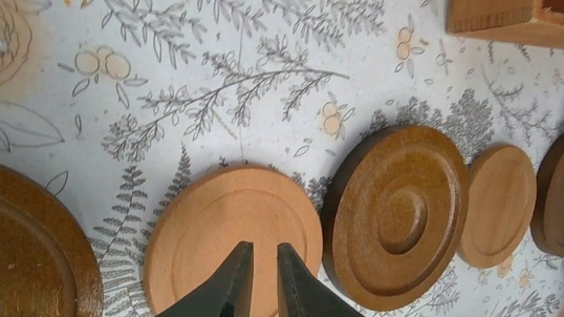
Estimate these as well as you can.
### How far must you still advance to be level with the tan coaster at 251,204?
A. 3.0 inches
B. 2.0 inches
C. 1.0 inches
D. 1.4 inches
D. 1.4 inches

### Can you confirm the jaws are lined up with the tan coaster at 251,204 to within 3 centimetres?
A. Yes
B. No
A. Yes

